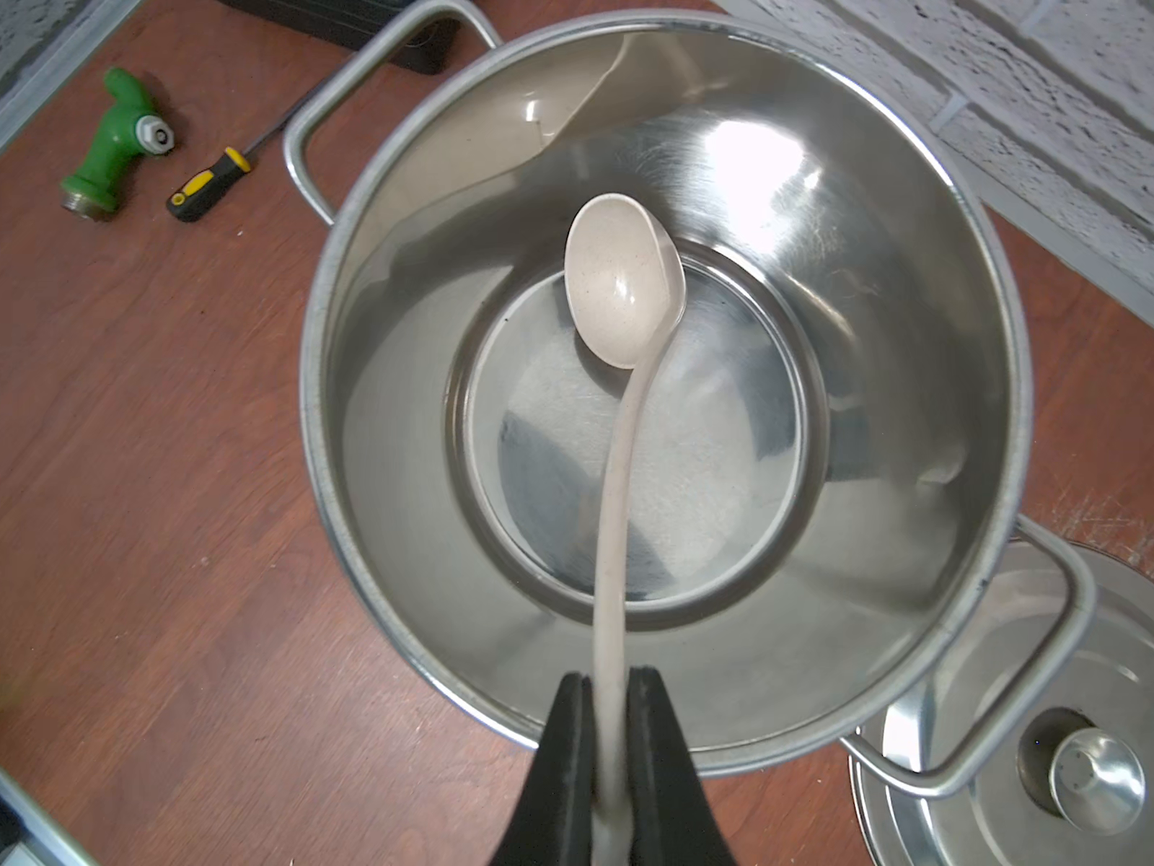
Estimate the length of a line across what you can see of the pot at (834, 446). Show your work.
Physical size ≈ 25.7 cm
Edge pixels: (301, 378), (1031, 415)
Size in the image = √((1031 − 301)² + (415 − 378)²) = 731 px
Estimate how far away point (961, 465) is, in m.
0.196
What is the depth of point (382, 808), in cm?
30.8
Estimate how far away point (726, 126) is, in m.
0.230
